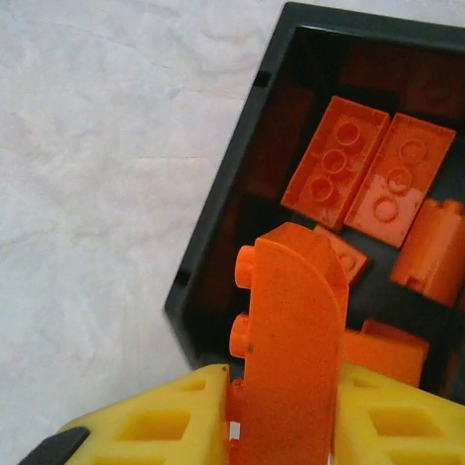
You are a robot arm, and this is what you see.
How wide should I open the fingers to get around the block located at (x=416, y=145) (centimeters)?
3.1 centimeters
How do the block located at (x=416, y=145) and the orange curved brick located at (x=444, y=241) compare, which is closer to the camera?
The orange curved brick
